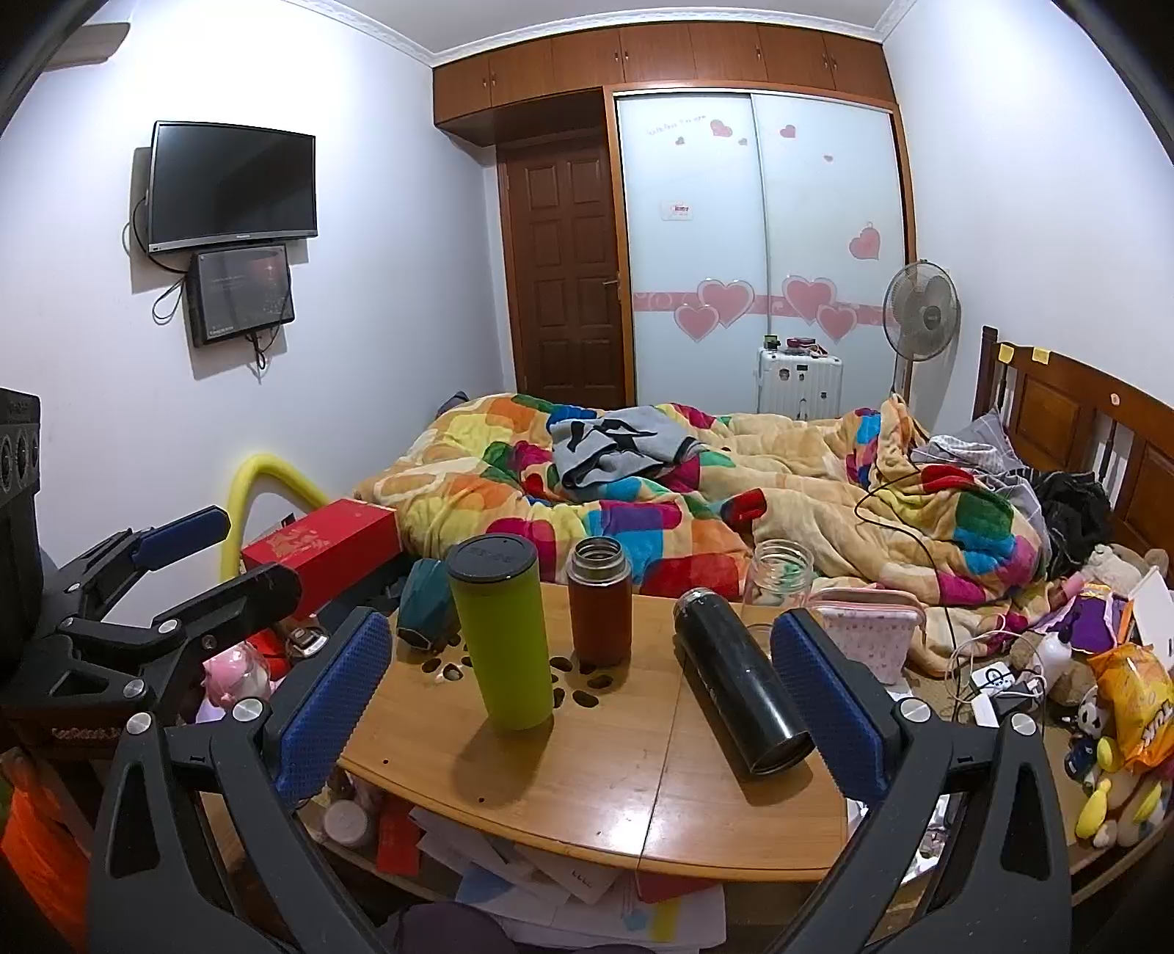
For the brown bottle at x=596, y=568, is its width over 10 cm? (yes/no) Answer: no
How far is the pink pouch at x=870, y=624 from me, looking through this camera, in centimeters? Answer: ~51.7 cm
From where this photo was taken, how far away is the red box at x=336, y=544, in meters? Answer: ~0.672 m
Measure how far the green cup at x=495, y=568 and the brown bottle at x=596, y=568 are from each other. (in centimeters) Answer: ~12.1 cm
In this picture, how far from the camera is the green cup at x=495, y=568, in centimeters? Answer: ~29.3 cm
